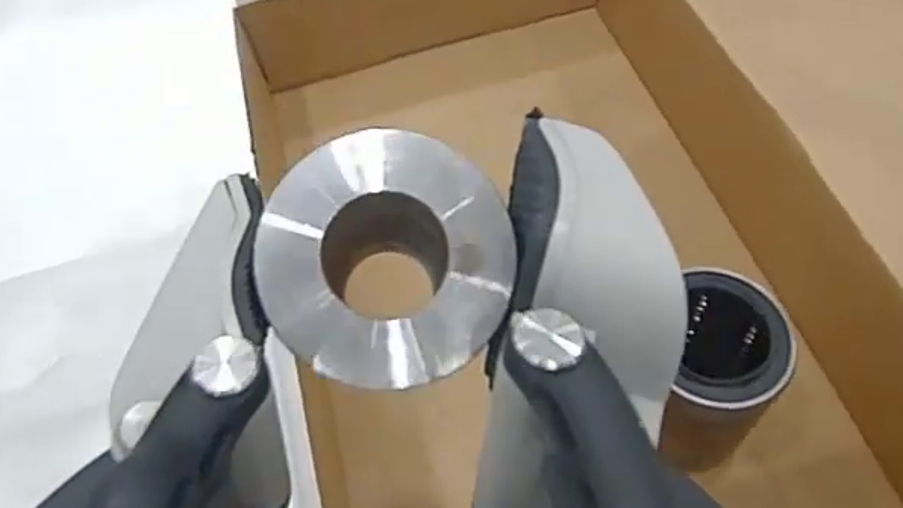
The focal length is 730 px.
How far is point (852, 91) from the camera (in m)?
0.32
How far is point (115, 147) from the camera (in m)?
0.43
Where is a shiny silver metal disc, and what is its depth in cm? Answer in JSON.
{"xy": [381, 190], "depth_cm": 10.7}
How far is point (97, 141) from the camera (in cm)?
43.4
